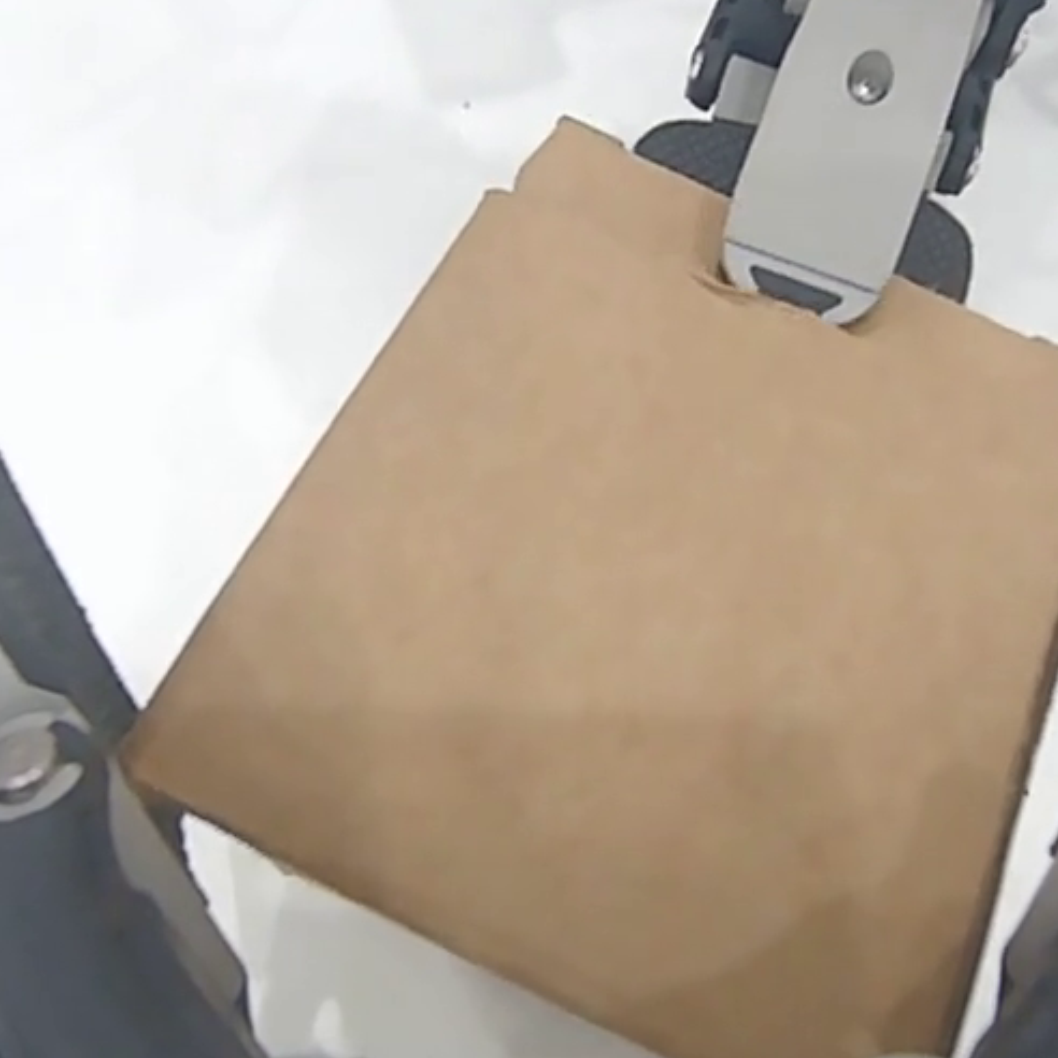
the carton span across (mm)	82
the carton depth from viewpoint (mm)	116
